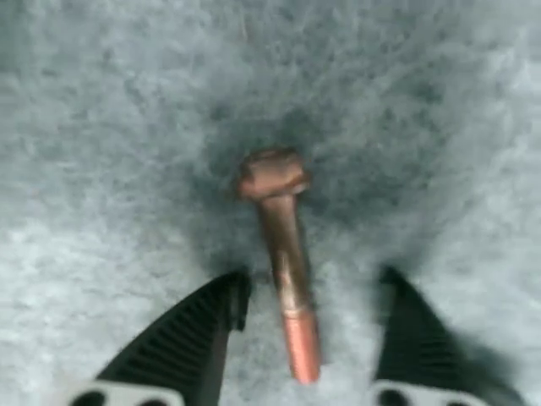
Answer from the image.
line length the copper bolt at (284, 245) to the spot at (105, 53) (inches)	2.7
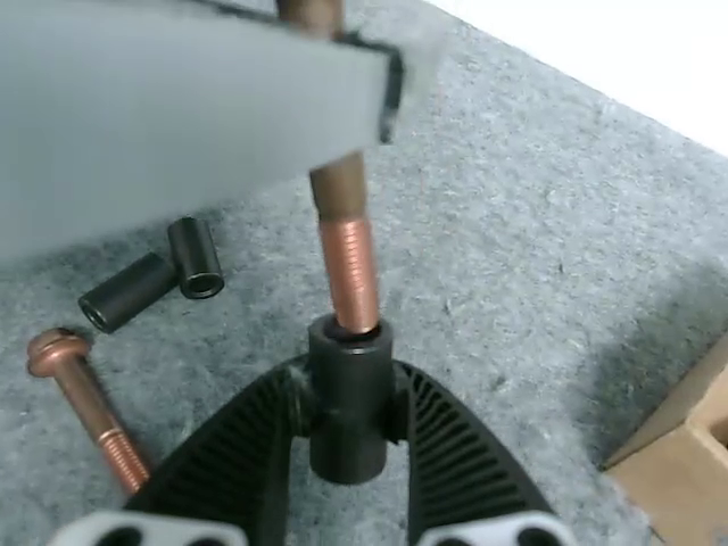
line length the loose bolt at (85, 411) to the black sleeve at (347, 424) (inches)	4.6
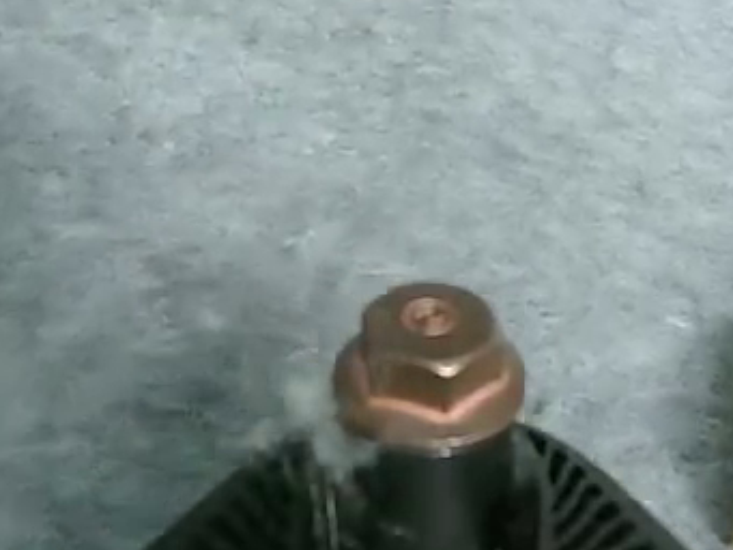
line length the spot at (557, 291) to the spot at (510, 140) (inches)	2.2
